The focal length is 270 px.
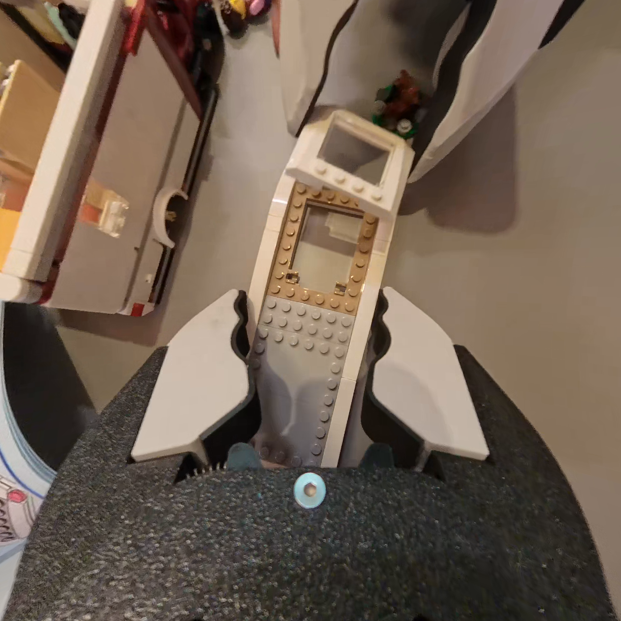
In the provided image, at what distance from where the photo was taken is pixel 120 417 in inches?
2.63

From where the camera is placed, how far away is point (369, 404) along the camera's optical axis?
72mm

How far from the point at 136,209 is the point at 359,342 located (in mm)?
121

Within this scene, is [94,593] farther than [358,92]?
No

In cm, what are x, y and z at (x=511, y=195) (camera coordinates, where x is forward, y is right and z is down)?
(14.7, 11.1, -6.4)

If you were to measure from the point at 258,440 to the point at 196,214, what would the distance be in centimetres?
13.0

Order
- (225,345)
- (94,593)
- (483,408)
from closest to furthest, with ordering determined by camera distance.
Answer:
(94,593) < (483,408) < (225,345)

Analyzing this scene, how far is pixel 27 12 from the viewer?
4.27 inches

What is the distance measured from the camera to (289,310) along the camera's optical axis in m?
0.140

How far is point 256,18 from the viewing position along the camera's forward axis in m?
0.165

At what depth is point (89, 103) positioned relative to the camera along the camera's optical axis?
0.090 m

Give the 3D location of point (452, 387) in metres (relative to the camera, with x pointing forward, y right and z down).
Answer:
(0.075, 0.040, 0.022)

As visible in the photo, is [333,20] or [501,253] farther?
[501,253]

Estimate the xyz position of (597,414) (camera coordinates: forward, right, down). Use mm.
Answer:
(133, 144, 52)

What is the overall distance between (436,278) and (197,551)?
14.5cm

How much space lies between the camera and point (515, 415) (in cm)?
6.7

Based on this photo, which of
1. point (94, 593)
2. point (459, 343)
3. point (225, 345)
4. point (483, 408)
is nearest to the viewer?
point (94, 593)

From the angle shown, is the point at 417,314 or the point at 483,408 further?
the point at 417,314

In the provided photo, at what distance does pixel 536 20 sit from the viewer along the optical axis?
0.086 m

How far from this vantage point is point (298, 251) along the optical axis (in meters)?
0.147

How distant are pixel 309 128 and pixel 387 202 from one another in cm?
4.3

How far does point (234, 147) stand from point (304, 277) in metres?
0.090

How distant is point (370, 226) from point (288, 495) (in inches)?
4.91
